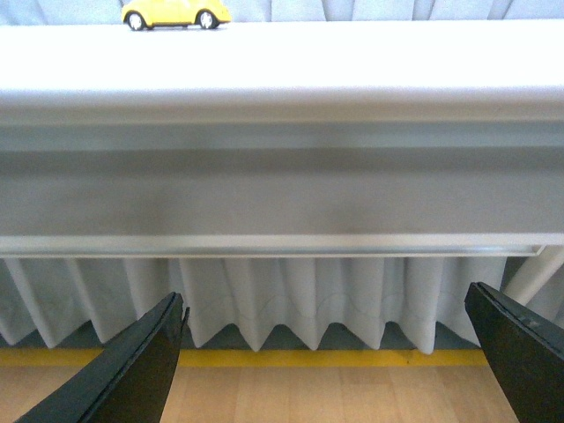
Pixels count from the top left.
Query: Point to the yellow beetle toy.
Result: 174,13
